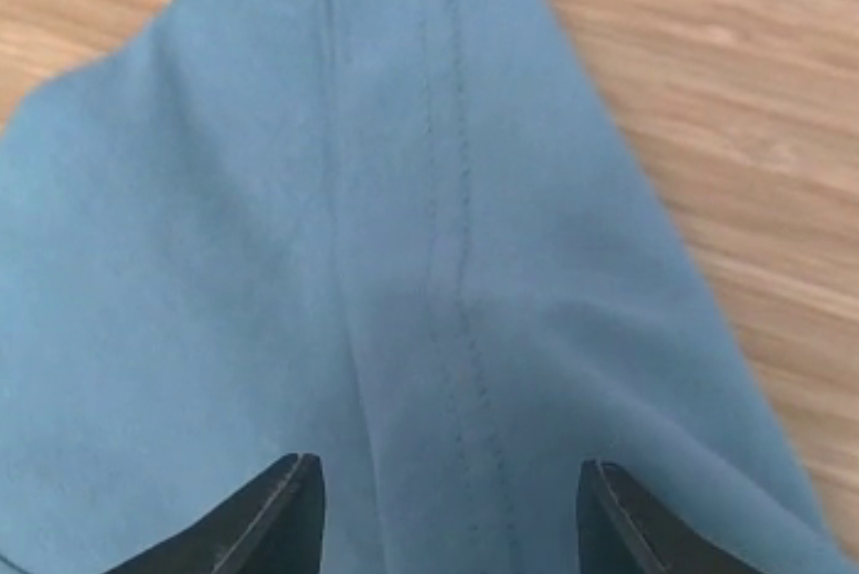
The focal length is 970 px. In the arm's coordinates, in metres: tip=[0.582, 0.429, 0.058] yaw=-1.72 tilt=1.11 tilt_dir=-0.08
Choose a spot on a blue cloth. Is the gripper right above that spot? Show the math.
Blue cloth: at (345, 218)
Going straight down, the gripper lands at: (459, 499)
Error right in the picture ≈ -0.022 m
Error up in the picture ≈ 0.053 m
Picture right, in the arm's axes = (cos(yaw), sin(yaw)) = (cos(-1.72), sin(-1.72)) = (-0.149, -0.989)
Picture up, in the arm's axes = (-sin(yaw), cos(yaw)) = (0.989, -0.149)
Move = error right × picture right + error up × picture up = -0.022 × (-0.149, -0.989) + 0.053 × (0.989, -0.149) = (0.056, 0.014) m
New position = tip + move = (0.582, 0.429) + (0.056, 0.014) = (0.638, 0.443) m
Distance to move = √(0.056² + 0.014²) = 0.058 m
Lined up (within 0.02 m)? 0.058 ≥ 0.02, so no
